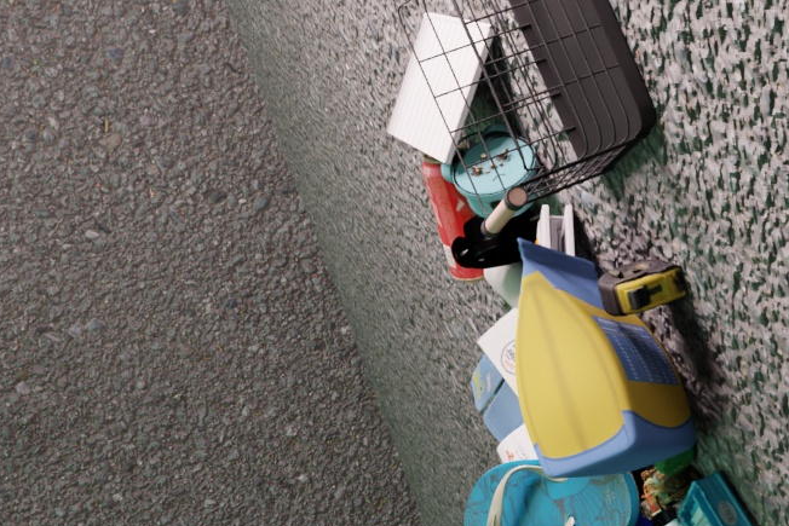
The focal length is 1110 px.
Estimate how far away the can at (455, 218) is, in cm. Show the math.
Endpoints: (432, 158), (468, 281)
True size ~ 15.8 cm
Size in pixels = sqrt((468 - 432)**2 + (281 - 158)**2) = 128 px
Depth = focal length * true size / size in pixels = 1110 * 15.8 / 128 = 137.0 cm
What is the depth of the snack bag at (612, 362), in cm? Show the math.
Endpoints: (580, 257), (580, 477)
True size ~ 19.6 cm
Size in pixels = 477 - 257 = 220 px
Depth = focal length * true size / size in pixels = 1110 * 19.6 / 220 = 98.9 cm
